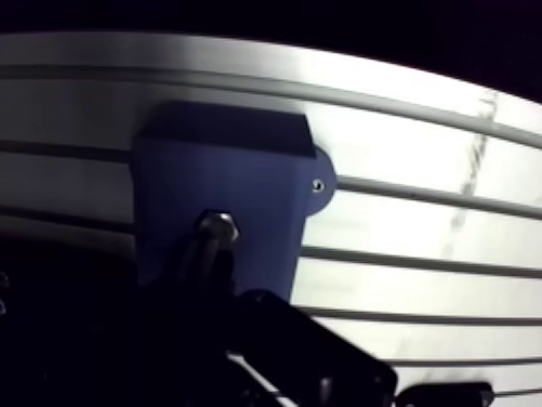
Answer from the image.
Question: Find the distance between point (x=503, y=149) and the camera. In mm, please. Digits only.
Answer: 228

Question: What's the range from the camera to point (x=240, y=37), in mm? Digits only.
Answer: 208

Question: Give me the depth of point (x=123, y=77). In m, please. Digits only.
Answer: 0.219

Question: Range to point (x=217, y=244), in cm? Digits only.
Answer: 17.1

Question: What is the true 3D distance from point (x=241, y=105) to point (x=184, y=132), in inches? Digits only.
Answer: 2.4

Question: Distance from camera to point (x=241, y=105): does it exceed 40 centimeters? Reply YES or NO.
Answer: NO

